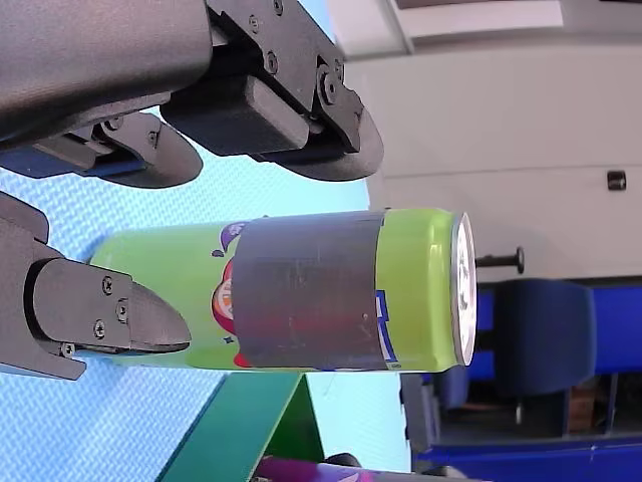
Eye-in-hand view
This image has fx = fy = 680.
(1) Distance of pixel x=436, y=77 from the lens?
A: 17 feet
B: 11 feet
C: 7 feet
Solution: C
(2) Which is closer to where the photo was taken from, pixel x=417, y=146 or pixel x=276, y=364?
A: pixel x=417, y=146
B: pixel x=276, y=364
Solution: B
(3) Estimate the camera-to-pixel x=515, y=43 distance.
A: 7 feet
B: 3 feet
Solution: A
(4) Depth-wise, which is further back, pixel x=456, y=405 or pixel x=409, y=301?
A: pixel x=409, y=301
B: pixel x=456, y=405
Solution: B
